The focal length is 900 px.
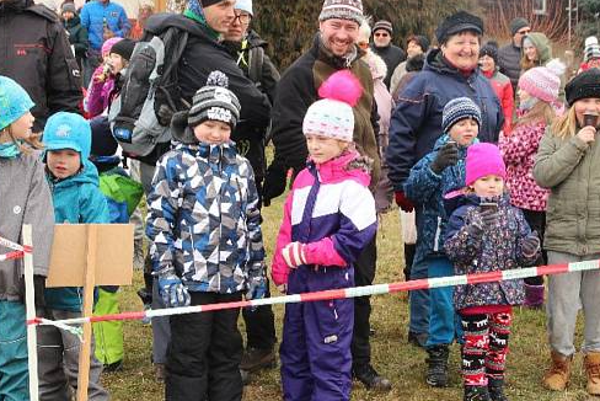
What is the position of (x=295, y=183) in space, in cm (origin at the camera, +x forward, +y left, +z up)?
(473, 2, 9)

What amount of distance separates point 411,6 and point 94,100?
32.4 ft

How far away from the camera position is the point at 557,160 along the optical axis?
5351 mm

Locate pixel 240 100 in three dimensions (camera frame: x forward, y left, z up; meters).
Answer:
(5.03, 0.33, 0.56)

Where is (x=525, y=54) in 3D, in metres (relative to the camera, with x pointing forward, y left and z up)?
(9.37, -2.33, 1.51)

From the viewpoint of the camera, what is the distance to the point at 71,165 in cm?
468

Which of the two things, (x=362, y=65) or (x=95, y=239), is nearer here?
(x=95, y=239)

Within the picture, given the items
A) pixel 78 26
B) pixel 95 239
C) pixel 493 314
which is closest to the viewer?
pixel 95 239

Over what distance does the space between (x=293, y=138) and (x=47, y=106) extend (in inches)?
55.3

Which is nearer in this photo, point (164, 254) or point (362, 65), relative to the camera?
point (164, 254)

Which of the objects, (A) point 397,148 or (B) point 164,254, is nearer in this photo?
(B) point 164,254

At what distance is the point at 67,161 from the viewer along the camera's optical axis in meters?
4.66

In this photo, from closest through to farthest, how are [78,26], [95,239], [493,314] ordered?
1. [95,239]
2. [493,314]
3. [78,26]

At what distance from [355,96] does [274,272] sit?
1029 millimetres

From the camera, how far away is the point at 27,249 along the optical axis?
383 cm

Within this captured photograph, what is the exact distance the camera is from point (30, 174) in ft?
13.8

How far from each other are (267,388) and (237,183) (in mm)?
1507

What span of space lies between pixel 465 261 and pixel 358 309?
757 mm

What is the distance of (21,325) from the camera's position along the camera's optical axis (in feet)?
13.7

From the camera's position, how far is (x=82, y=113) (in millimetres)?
5151

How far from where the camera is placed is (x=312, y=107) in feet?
15.0

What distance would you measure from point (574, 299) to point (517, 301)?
72cm

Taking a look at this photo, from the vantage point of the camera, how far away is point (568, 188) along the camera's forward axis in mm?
5454
